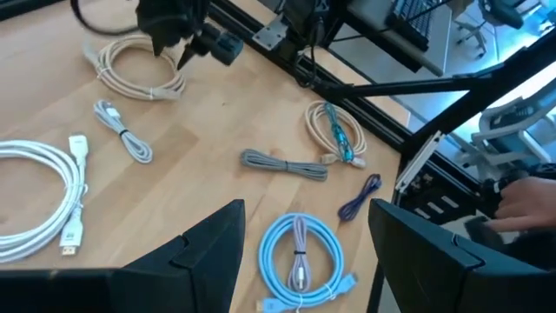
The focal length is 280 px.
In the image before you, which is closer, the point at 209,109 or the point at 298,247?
the point at 298,247

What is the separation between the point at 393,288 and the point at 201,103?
483 millimetres

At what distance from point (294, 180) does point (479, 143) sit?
2.108 m

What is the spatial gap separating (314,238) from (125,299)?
44.8 cm

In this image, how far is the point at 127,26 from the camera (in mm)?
532

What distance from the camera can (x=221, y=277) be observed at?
3.05 inches

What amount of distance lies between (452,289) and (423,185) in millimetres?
731

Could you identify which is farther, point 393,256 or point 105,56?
point 105,56

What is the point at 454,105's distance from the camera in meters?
0.556

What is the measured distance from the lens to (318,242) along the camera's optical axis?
0.464 metres

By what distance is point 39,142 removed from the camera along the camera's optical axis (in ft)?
1.221

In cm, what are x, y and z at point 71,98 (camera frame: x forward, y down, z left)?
(42.0, -9.2, 31.5)

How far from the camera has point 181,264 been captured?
0.196 ft

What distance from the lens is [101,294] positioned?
3.6 cm

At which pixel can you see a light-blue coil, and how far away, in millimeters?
(268, 256), 402 millimeters

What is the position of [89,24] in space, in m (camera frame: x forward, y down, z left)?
(0.498, -0.241, 0.343)

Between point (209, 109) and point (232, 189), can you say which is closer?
point (232, 189)

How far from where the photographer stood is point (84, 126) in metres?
0.407
